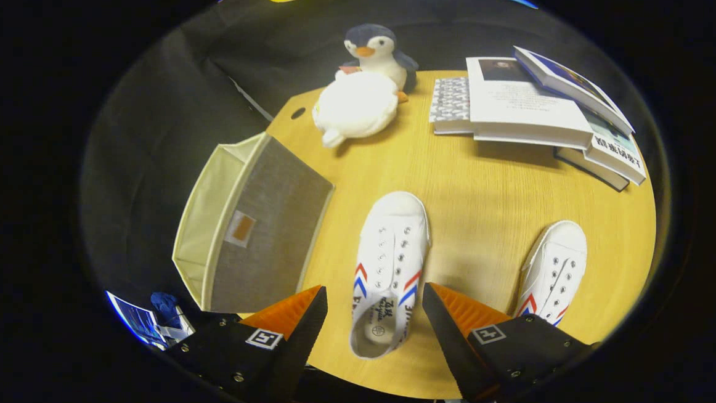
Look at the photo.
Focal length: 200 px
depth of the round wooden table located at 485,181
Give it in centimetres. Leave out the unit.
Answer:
25.0
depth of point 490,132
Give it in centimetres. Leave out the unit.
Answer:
19.9
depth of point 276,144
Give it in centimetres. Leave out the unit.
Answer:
23.5
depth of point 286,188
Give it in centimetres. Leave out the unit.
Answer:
26.3
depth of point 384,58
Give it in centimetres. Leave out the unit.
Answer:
28.8
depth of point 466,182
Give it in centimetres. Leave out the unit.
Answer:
26.3
